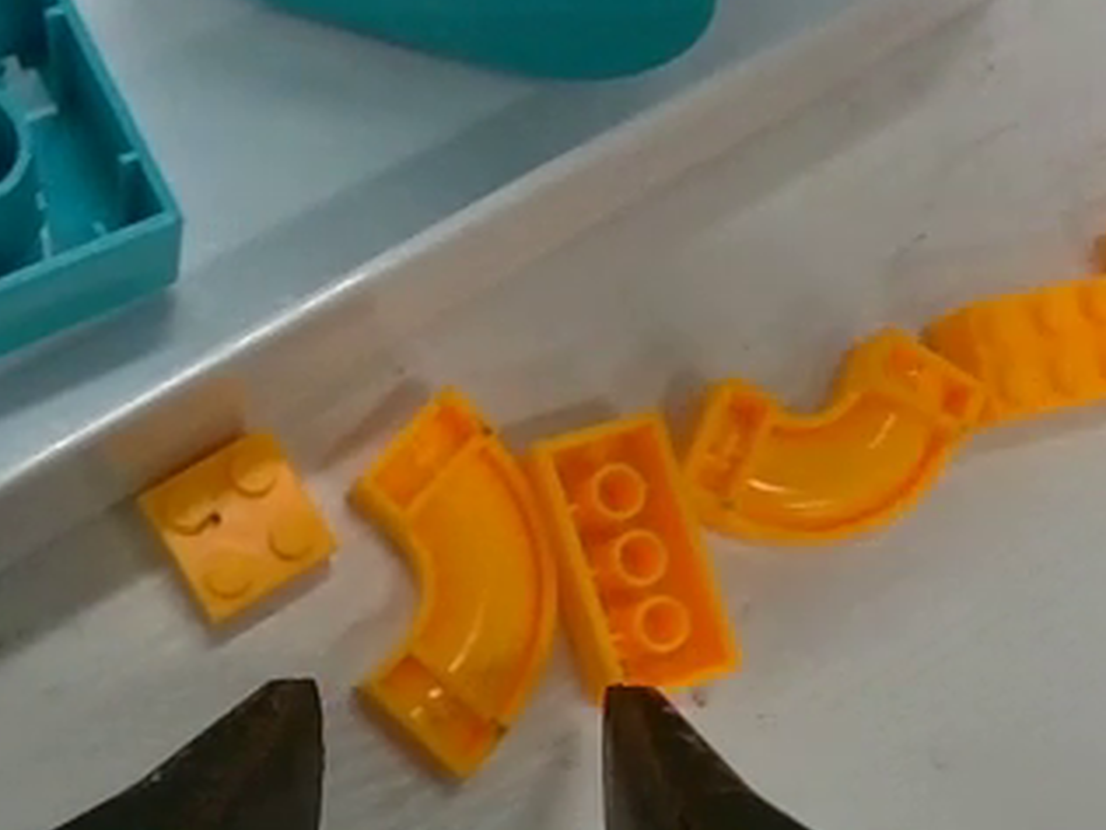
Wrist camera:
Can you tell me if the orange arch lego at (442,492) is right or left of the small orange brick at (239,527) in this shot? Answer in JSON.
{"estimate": "right"}

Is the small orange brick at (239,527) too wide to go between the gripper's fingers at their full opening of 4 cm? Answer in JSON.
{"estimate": false}

